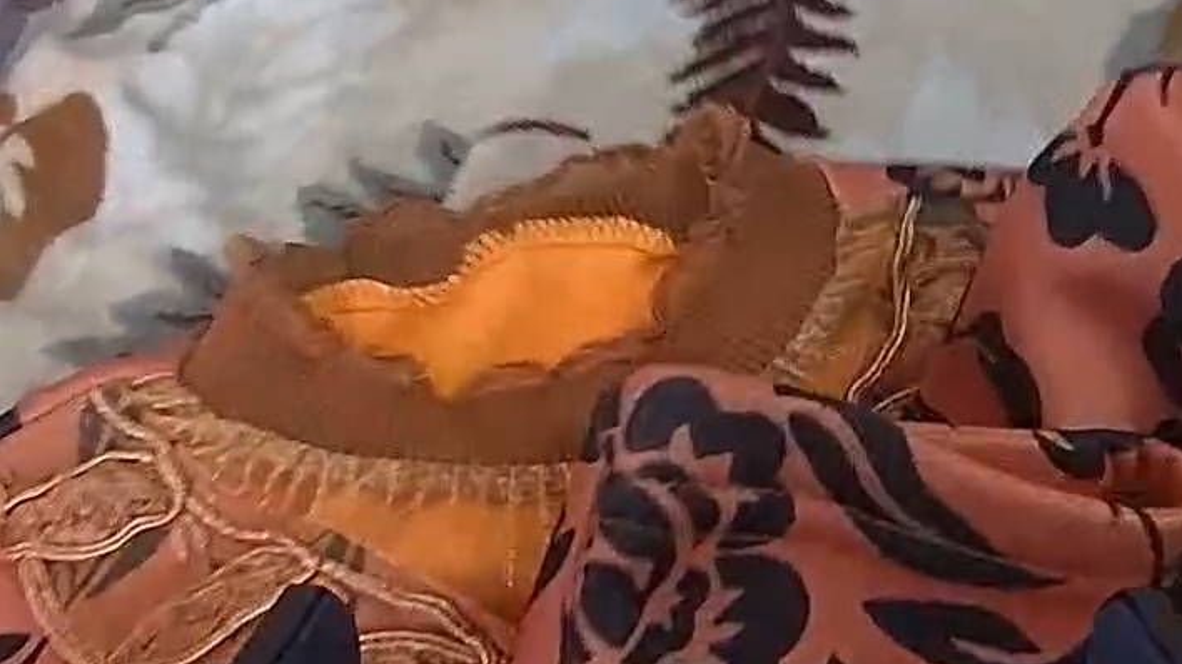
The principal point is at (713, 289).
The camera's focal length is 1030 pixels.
1. Tell me the coordinates of the brown neckline in the camera's frame of reference, where the axes are x right, y down, z forward, in millimetres.
10, -25, 265
